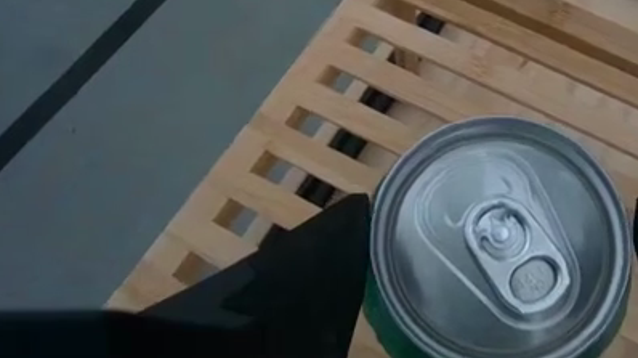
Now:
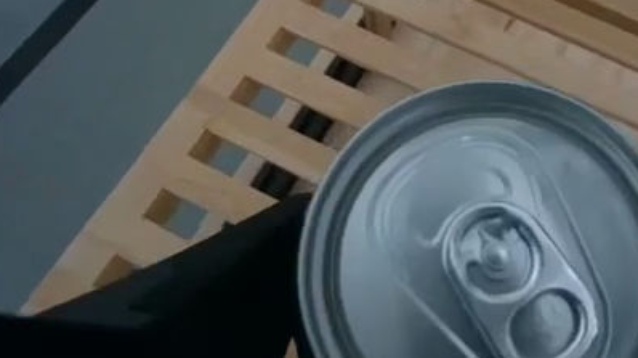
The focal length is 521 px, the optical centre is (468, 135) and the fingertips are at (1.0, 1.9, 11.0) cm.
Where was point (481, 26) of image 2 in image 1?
[499, 65]
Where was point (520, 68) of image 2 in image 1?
[531, 102]
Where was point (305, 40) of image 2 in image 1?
[347, 74]
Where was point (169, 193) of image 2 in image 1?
[234, 202]
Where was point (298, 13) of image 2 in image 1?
[344, 53]
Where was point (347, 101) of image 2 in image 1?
[380, 127]
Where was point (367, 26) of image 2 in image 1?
[397, 61]
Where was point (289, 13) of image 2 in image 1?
[336, 53]
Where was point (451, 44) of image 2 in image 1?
[472, 80]
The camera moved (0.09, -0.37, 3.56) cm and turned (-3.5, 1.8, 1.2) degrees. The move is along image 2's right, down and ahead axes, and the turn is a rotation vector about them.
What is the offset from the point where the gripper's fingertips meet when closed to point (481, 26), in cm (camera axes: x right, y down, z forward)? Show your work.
Same point in image 1: (499, 65)
Lens distortion: small
Without the rotation = (499, 65) rotated by (3.5, -1.8, -1.2) degrees = (481, 32)
Parallax in y = 32 - 26 = 6 px, too small to triangulate
Depth by eye ≈ 23.2 cm
Right of the camera = (x - centre x) · depth / focal length = (481 - 468) · 23.2 / 521 = 0.6 cm
Down from the camera = (y - centre y) · depth / focal length = (26 - 135) · 23.2 / 521 = -4.9 cm
From the fingertips = (right, down, depth) - fingertips = (0.6, -4.9, 23.2) - (1.0, 1.9, 11.0) = (-0.4, -6.8, 12.2) cm
Between the fingers? no
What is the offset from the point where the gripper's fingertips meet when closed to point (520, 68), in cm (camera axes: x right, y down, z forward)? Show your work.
Same point in image 1: (531, 102)
Lens distortion: small
Without the rotation = (531, 102) rotated by (3.5, -1.8, -1.2) degrees = (514, 69)
Parallax in x = 514 - 520 = -6 px, too small to triangulate
Depth by eye ≈ 22.5 cm
Right of the camera = (x - centre x) · depth / focal length = (520 - 468) · 22.5 / 521 = 2.2 cm
Down from the camera = (y - centre y) · depth / focal length = (68 - 135) · 22.5 / 521 = -2.9 cm
From the fingertips = (right, down, depth) - fingertips = (2.2, -2.9, 22.5) - (1.0, 1.9, 11.0) = (1.2, -4.8, 11.5) cm
Between the fingers? no
